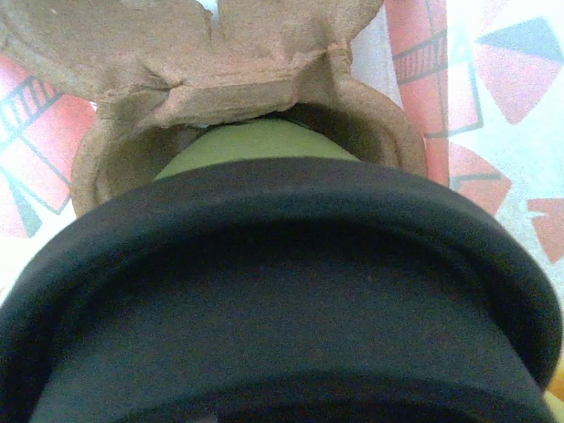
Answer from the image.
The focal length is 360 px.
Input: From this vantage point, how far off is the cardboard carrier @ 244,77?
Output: Maybe 11.9 cm.
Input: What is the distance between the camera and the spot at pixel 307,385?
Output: Depth: 4.5 cm.
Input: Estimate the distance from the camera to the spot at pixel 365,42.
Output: Somewhere near 13.2 cm.
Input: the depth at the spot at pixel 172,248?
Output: That's 6.3 cm.
